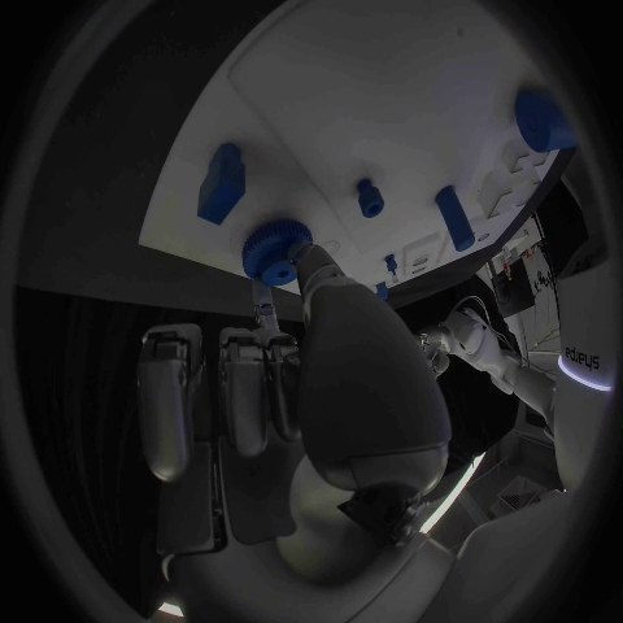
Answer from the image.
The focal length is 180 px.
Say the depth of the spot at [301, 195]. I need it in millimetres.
104 mm
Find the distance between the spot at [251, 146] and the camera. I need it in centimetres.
6.7 cm
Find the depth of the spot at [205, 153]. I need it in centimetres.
6.2 cm
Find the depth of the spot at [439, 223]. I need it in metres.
0.157 m
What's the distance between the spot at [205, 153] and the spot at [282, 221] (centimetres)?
6.5 cm
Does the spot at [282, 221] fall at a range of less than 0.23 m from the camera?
Yes
